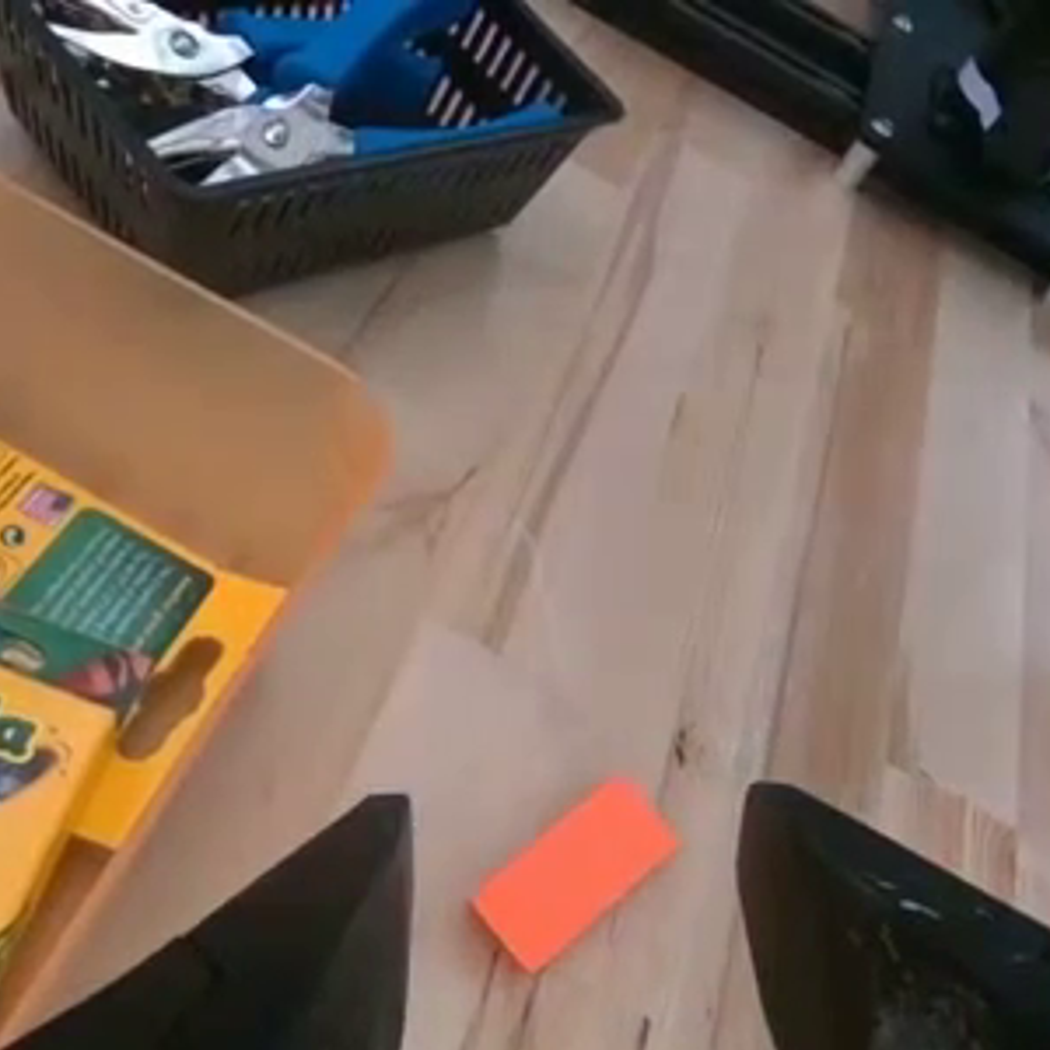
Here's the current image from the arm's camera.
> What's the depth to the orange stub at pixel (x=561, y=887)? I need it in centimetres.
25 centimetres.
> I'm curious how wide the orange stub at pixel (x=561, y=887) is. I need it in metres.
0.02 metres.
